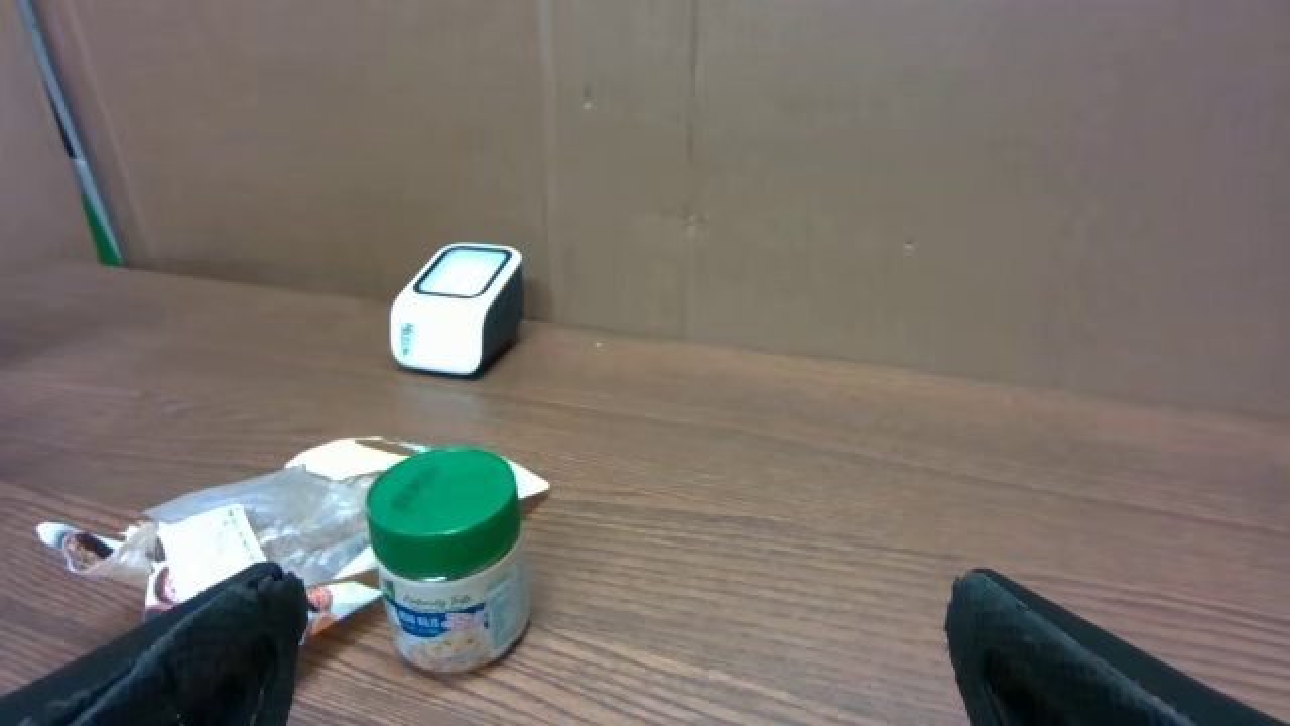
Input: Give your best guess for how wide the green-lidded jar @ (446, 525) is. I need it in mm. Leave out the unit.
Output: 60
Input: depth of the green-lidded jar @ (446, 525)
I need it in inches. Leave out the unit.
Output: 10.7
